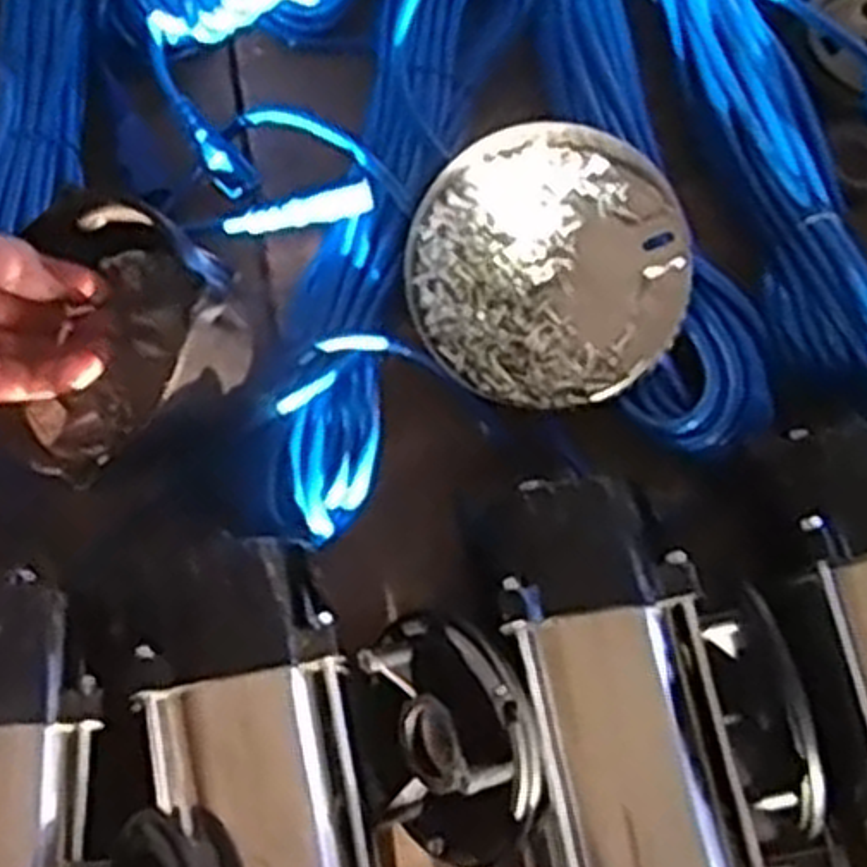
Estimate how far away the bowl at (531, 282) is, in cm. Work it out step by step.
Edge pixels: (404, 266), (694, 266)
True size ≈ 14.2 cm
Size in the image = 694 − 404 = 290 px
Focal length ≈ 1230 px
Distance = focal length × true size / size in the image = 1230 × 14.2 / 290 = 60.2 cm
